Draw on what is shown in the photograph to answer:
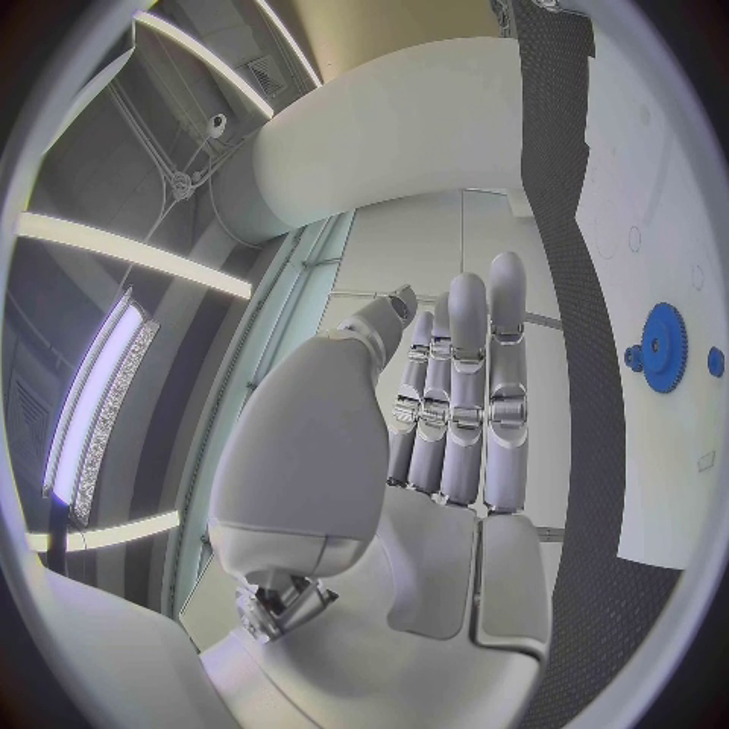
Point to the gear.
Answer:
(662, 347)

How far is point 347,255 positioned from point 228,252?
4.018 ft

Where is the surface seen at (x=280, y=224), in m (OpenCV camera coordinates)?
(-0.751, -0.971, 1.511)

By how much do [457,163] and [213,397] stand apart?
219.5cm

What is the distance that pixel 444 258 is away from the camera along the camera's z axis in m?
1.247

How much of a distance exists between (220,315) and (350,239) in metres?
1.381

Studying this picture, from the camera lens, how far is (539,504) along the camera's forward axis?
27.62 inches

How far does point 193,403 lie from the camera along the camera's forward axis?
144.6cm

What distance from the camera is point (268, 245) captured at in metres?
1.853

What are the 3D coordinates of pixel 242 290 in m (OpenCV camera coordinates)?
(-0.907, -0.435, 1.289)

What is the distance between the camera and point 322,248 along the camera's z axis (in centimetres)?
204.2

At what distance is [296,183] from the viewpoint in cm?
120.7

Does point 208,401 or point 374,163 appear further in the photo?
point 208,401

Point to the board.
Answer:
(655, 183)

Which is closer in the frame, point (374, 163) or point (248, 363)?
point (374, 163)

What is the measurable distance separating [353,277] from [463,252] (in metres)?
0.793

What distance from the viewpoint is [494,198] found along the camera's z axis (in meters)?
1.295

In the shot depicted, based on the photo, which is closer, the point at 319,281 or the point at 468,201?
the point at 468,201

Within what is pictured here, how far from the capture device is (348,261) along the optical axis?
153.6 cm
